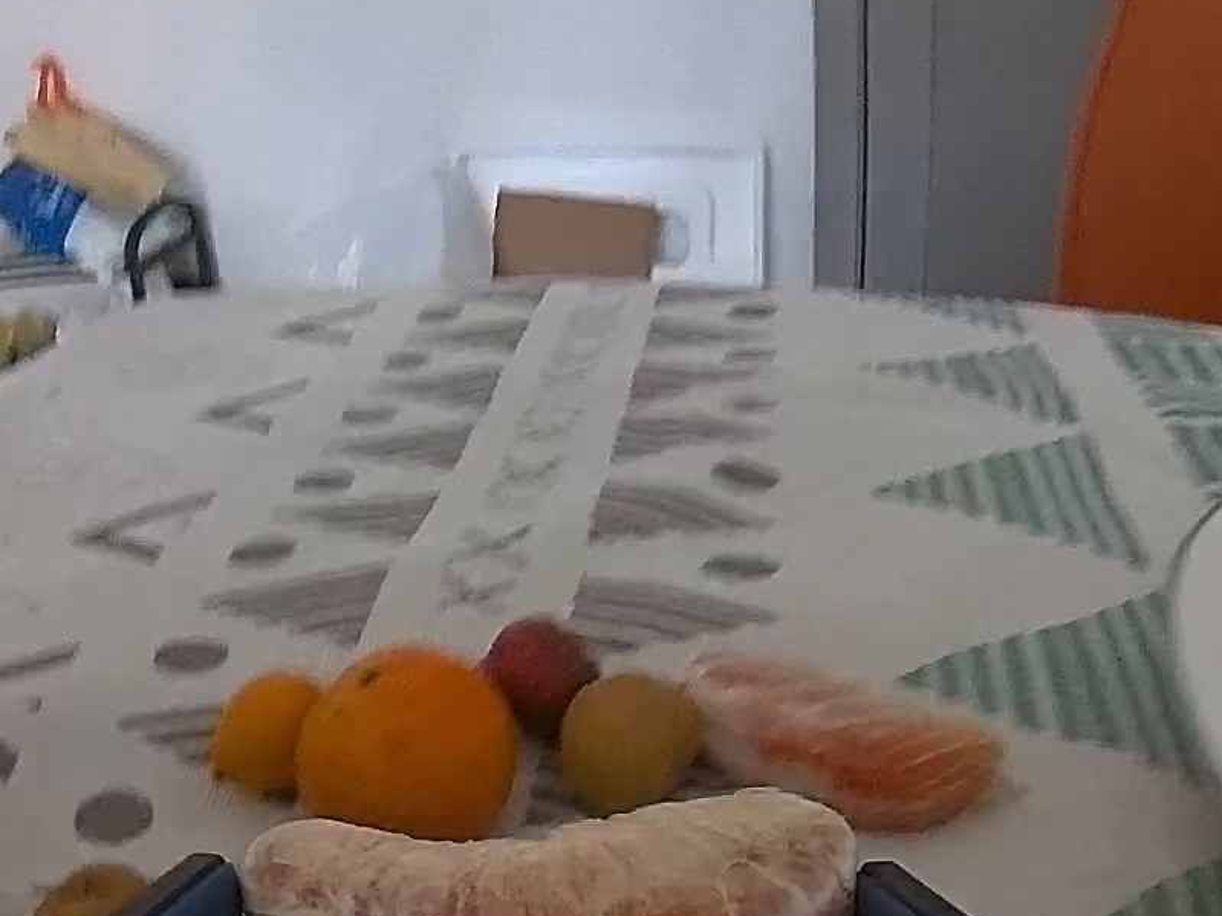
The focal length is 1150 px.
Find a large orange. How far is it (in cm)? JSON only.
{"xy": [407, 748], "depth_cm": 19.5}
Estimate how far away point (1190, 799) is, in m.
0.197
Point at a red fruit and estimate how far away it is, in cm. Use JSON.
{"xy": [534, 658], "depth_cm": 22.7}
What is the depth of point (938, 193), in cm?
146.9
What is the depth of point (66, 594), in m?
0.290
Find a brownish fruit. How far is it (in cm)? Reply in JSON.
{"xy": [629, 740], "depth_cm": 20.8}
